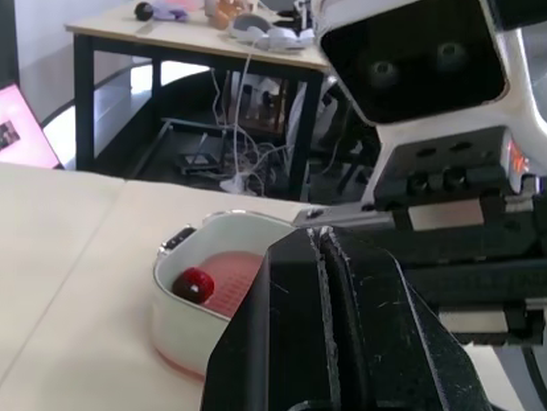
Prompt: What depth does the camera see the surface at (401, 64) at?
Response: 13.5 cm

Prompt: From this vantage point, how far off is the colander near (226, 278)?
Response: 43.9 cm

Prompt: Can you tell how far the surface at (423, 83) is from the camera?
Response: 13.9 cm

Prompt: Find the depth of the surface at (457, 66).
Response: 13.3 cm

